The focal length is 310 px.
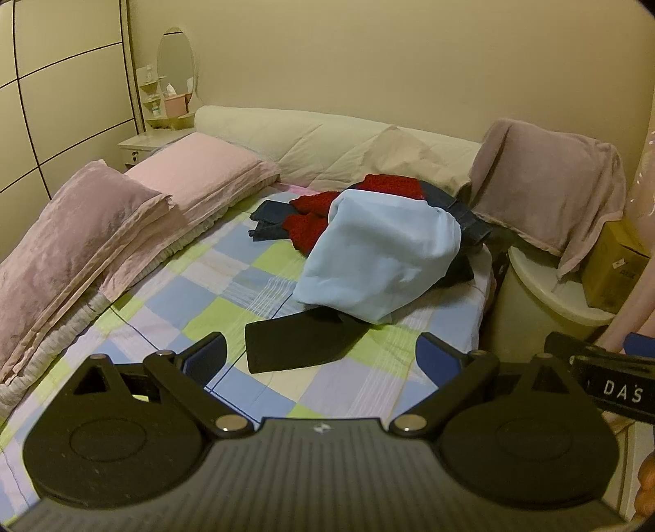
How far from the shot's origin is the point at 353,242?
58.2cm

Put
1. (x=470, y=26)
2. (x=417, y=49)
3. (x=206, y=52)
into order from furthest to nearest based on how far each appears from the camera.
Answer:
(x=206, y=52) > (x=417, y=49) > (x=470, y=26)

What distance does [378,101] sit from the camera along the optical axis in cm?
103.6

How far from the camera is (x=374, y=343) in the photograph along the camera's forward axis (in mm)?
621

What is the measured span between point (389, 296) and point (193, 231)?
0.651 m

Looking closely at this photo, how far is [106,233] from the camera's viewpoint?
0.676 m

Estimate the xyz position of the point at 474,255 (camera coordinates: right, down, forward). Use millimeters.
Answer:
(449, -2, 806)

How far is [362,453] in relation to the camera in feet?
0.164

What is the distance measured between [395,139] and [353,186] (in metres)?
0.243

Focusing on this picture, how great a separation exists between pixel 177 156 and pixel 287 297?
2.304 feet

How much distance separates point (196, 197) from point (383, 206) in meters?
0.603

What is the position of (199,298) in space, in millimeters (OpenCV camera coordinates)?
(-319, 111, 753)

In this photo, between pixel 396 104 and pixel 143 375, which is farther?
pixel 396 104

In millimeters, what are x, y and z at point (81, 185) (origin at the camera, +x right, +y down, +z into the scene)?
(-751, -223, 716)

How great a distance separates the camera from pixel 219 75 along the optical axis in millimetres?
1345

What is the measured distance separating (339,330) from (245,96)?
4.104 feet

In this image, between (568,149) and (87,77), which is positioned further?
(87,77)

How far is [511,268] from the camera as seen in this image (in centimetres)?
84.6

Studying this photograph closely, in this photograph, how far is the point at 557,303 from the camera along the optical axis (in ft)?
2.112

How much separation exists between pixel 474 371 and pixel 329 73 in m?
1.258

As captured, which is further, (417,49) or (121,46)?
(121,46)

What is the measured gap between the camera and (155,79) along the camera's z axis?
1576 mm

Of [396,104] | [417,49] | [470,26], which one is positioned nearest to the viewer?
[470,26]
